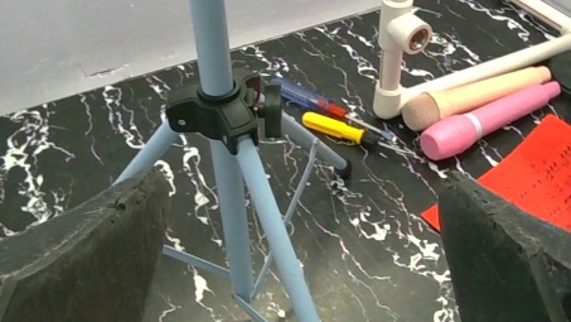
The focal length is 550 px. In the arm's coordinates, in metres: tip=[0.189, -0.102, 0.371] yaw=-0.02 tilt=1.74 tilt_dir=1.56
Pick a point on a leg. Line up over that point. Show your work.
Leg: pixel (270, 216)
Spot straight below the gripper: below the image
Error right in the image ≈ -0.016 m
Error up in the image ≈ 0.110 m
Image right, in the arm's axes = (cos(yaw), sin(yaw)) = (cos(-0.02), sin(-0.02)) = (1.000, -0.020)
Image up, in the arm's axes = (-sin(yaw), cos(yaw)) = (0.020, 1.000)
Move = error right × image right + error up × image up = -0.016 × (1.000, -0.020) + 0.110 × (0.020, 1.000) = (-0.014, 0.110) m
New position = tip + move = (0.189, -0.102) + (-0.014, 0.110) = (0.175, 0.008) m
Distance to move = √((-0.014)² + 0.110²) = 0.111 m
Already lined up (within 0.02 m)? 0.111 ≥ 0.02, so no
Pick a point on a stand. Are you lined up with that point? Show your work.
Stand: pixel (214, 109)
Spot straight below the gripper: below the image
Error right in the image ≈ -0.050 m
Error up in the image ≈ 0.143 m
Image right, in the arm's axes = (cos(yaw), sin(yaw)) = (cos(-0.02), sin(-0.02)) = (1.000, -0.020)
Image up, in the arm's axes = (-sin(yaw), cos(yaw)) = (0.020, 1.000)
Move = error right × image right + error up × image up = -0.050 × (1.000, -0.020) + 0.143 × (0.020, 1.000) = (-0.047, 0.144) m
New position = tip + move = (0.189, -0.102) + (-0.047, 0.144) = (0.142, 0.042) m
Distance to move = √((-0.047)² + 0.144²) = 0.151 m
Lined up (within 0.02 m)? 0.151 ≥ 0.02, so no
